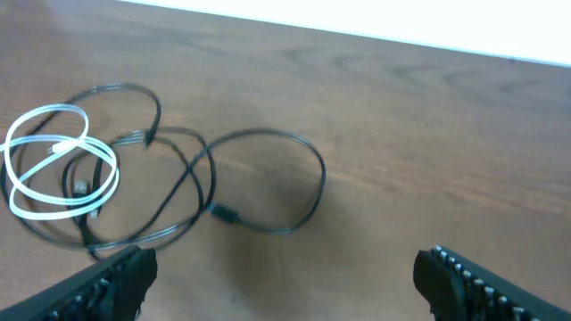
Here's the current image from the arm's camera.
point [530, 28]/point [356, 277] farther from lens: Point [530, 28]
nearest to cam (point [158, 65]|point [283, 282]): Point [283, 282]
sensor-to-point [22, 248] distance: 30.0 cm
point [476, 49] z distance from camera: 56.6 cm
point [530, 28] → point [476, 49] length: 8.4 cm
range to point [491, 209]: 37.6 cm
